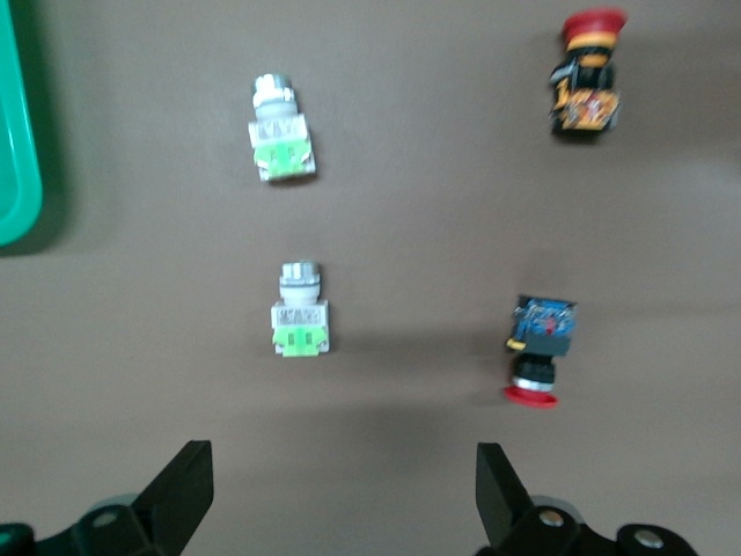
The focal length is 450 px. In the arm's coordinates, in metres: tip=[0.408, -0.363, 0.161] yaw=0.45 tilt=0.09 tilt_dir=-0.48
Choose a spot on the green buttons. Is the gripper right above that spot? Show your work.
Green buttons: pixel (302, 311)
Spot straight below the gripper: (348, 331)
Gap right in the picture ≈ -0.029 m
Gap up in the picture ≈ 0.022 m
Picture right, in the arm's axes = (cos(yaw), sin(yaw)) = (cos(0.45), sin(0.45)) = (0.900, 0.435)
Picture up, in the arm's axes = (-sin(yaw), cos(yaw)) = (-0.435, 0.900)
Move = gap right × picture right + gap up × picture up = -0.029 × (0.900, 0.435) + 0.022 × (-0.435, 0.900) = (-0.036, 0.007) m
Target = tip + move = (0.408, -0.363) + (-0.036, 0.007) = (0.372, -0.356) m
Length of the move = √((-0.036)² + 0.007²) = 0.037 m
Lined up (within 0.02 m)? 0.037 ≥ 0.02, so no
